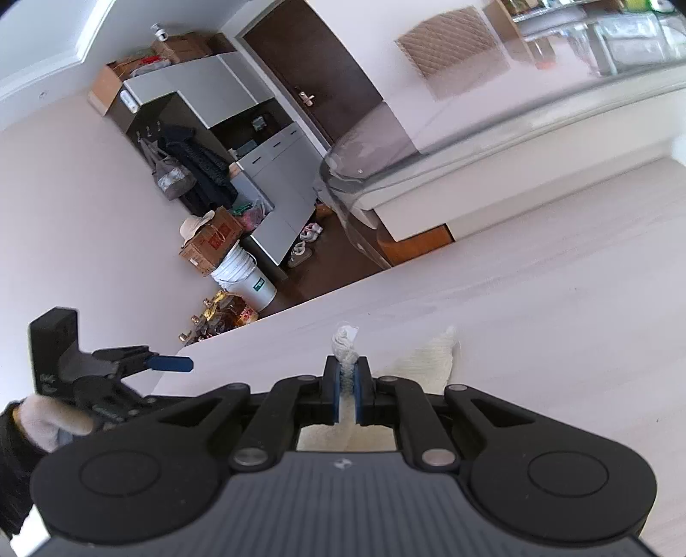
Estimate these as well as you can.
the white bucket @ 247,279 z distance from camera = 211 cm
the surface at 395,470 range from camera = 5 cm
the surface at 582,312 z-depth = 15 cm
3D dist the surface at 541,111 to the white bucket @ 247,279 = 210 cm
the surface at 523,296 depth estimate = 19 cm
